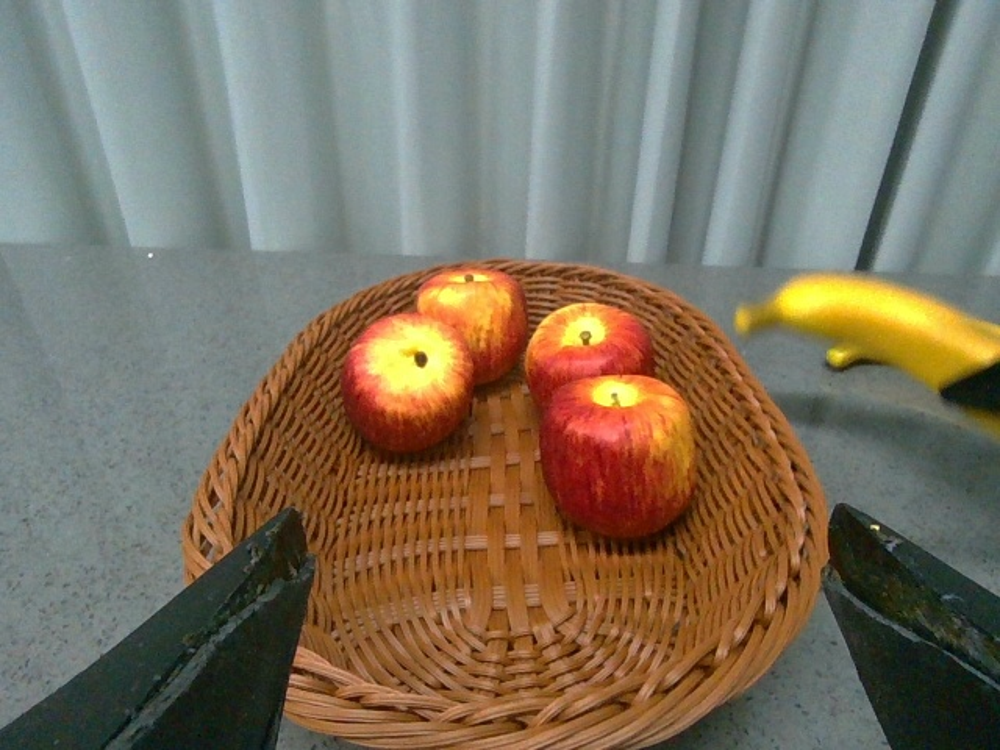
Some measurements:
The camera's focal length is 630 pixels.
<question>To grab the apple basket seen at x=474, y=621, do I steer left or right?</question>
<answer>Left.</answer>
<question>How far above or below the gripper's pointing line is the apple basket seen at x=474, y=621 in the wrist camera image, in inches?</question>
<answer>Down 5.3 inches.</answer>
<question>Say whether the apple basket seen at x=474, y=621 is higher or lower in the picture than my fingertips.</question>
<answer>Lower.</answer>
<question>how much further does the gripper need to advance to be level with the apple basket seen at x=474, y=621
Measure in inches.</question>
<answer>3.5 inches.</answer>
